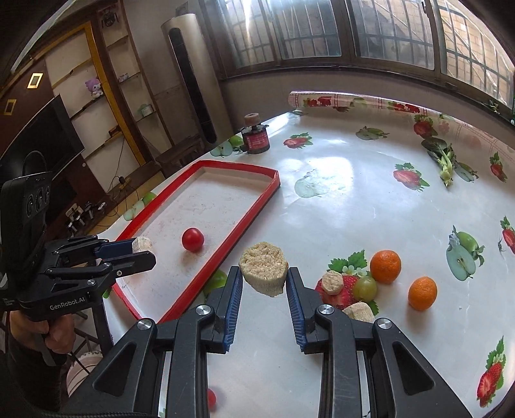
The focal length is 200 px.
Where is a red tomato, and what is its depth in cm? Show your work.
Position in the image: (192, 237)
Endpoints: (184, 231), (200, 248)
Apparent span = √((200 − 184)² + (248 − 231)²) = 23 px
Actual span ≈ 3.2 cm
Depth = focal length × actual span ÷ apparent span = 200 × 3.2 ÷ 23 = 27.8 cm
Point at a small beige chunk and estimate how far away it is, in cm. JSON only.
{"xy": [331, 279], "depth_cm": 18.7}
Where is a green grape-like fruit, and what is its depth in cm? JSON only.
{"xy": [365, 288], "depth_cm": 16.7}
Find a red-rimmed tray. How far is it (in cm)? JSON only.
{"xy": [219, 198], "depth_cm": 34.6}
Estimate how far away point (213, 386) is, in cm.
14.4
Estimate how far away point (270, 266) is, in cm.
10.9
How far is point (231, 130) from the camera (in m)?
2.01
